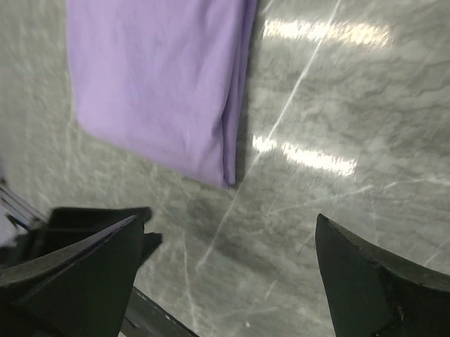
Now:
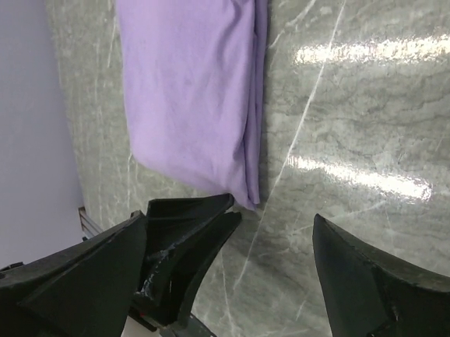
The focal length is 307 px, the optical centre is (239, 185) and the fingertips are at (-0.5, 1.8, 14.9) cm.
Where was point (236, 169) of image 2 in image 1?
[213, 146]
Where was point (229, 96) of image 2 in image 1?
[209, 65]
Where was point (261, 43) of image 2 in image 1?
[251, 8]
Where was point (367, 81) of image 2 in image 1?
[368, 63]
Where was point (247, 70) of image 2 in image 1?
[235, 37]
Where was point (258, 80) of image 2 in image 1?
[243, 49]
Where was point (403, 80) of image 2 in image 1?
[405, 66]
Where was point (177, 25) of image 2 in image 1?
out of view
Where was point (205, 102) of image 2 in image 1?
[178, 68]
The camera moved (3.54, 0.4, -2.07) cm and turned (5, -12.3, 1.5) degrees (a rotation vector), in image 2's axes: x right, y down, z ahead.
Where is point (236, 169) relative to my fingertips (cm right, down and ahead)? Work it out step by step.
In image 1: (213, 146)
Lens distortion: small
Corrected for the turn = (213, 146) rotated by (-5, 12.3, -1.5) degrees = (279, 173)
Parallax in x = 279 - 236 = 43 px
Pixels from centre = 279 - 239 = 40 px
Depth = (focal length × move right - pixels from centre × move ahead) / parallax = (307 × 3.54 - 40 × (-2.07)) / 43 = (1086.78 - (-82.8)) / 43 = 1169.58 / 43 = 27.2 cm
Right of the camera = (x - centre x) × depth / focal length = (236 - 239) × 27.2 / 307 = -0.3 cm
Down from the camera = (y - centre y) × depth / focal length = (169 - 185) × 27.2 / 307 = -1.4 cm
From the fingertips = (right, down, depth) - fingertips = (-0.3, -1.4, 27.2) - (-0.5, 1.8, 14.9) = (0.2, -3.2, 12.3) cm
If I closed now, would that point be between the fingertips? no
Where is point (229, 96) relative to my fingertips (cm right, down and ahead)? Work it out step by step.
In image 1: (209, 65)
Lens distortion: small
Corrected for the turn = (209, 65) rotated by (-5, 12.3, -1.5) degrees = (272, 95)
Parallax in x = 272 - 229 = 43 px
Pixels from centre = 272 - 239 = 33 px
Depth = (focal length × move right - pixels from centre × move ahead) / parallax = (307 × 3.54 - 33 × (-2.07)) / 43 = (1086.78 - (-68.31)) / 43 = 1155.09 / 43 = 26.9 cm
Right of the camera = (x - centre x) × depth / focal length = (229 - 239) × 26.9 / 307 = -0.9 cm
Down from the camera = (y - centre y) × depth / focal length = (96 - 185) × 26.9 / 307 = -7.8 cm
From the fingertips = (right, down, depth) - fingertips = (-0.9, -7.8, 26.9) - (-0.5, 1.8, 14.9) = (-0.4, -9.6, 12.0) cm
If I closed now, would that point be between the fingertips? no
